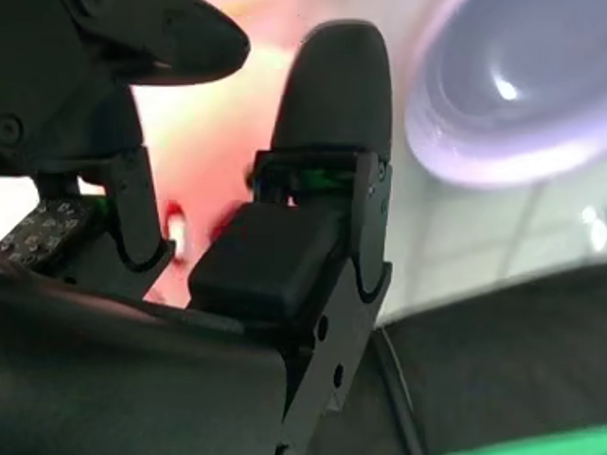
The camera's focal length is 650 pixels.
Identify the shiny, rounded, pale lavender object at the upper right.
A bowl or similar round dish
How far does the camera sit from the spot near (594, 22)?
Estimated at 328 millimetres.
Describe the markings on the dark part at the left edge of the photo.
Small pale speckles
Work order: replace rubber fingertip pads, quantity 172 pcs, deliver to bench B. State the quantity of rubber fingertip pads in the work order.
172 pcs
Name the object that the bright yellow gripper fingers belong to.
The fingers are black, not yellow.
